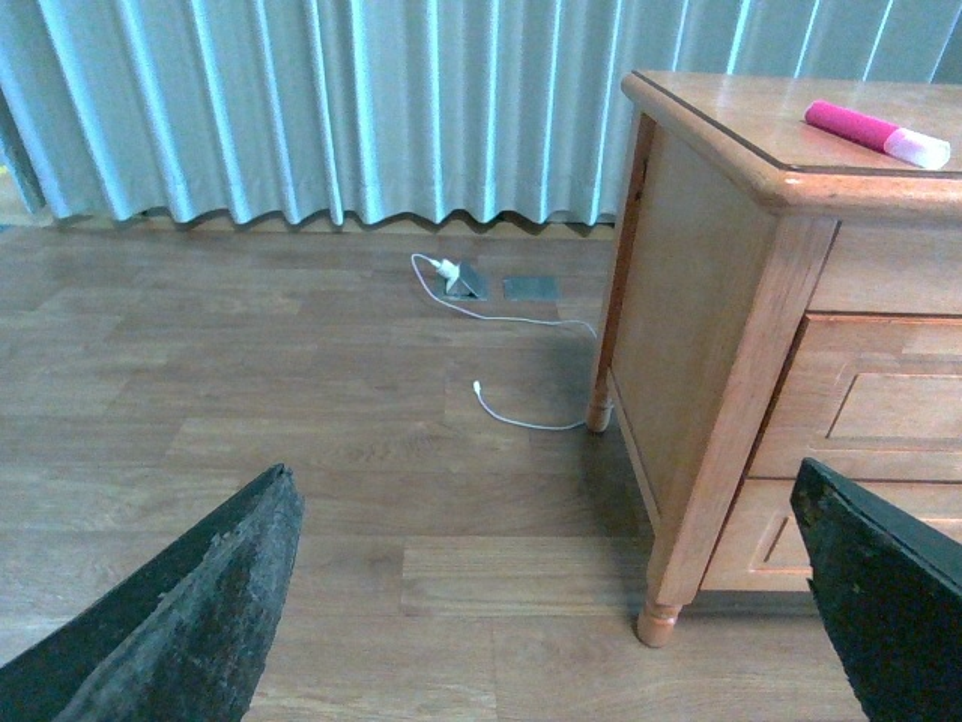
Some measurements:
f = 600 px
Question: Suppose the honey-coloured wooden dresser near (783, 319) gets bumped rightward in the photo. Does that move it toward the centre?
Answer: no

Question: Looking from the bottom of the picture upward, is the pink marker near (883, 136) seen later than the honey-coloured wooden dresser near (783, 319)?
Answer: yes

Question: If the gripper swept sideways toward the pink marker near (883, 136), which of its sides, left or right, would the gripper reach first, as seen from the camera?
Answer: left

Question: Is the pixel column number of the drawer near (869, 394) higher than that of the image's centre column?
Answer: yes

